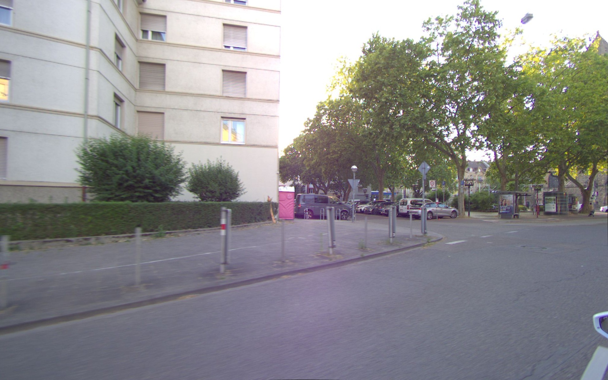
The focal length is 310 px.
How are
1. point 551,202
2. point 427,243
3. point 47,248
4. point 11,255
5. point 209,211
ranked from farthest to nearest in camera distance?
point 551,202, point 209,211, point 427,243, point 47,248, point 11,255

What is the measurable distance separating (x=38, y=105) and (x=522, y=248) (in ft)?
61.5

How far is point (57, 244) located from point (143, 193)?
3.62m

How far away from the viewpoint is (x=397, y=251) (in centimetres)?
858

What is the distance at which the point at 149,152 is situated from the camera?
1178cm

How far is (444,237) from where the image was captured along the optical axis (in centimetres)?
1147

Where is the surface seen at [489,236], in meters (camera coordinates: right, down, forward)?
(6.85, 1.60, 11.67)

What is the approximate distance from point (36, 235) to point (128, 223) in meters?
2.21

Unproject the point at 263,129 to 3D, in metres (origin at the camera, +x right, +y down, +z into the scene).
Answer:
(-2.90, -4.12, 21.10)

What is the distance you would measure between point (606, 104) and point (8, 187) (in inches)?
1617

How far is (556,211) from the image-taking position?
36868mm

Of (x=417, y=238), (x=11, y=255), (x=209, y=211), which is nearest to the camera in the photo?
(x=11, y=255)

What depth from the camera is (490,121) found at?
25.4 metres

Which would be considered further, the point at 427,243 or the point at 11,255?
the point at 427,243

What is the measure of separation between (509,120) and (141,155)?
28800mm

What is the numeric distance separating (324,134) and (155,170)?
39598 millimetres

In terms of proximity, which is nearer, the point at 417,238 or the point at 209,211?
the point at 417,238

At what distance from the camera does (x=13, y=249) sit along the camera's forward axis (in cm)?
752

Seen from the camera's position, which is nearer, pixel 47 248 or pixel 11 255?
pixel 11 255

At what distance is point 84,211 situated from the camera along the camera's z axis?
353 inches

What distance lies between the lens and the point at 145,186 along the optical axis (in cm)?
1112

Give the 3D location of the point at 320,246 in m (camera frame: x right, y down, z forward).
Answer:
(0.39, 1.37, 8.20)

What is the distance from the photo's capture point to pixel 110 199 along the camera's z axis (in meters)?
9.45
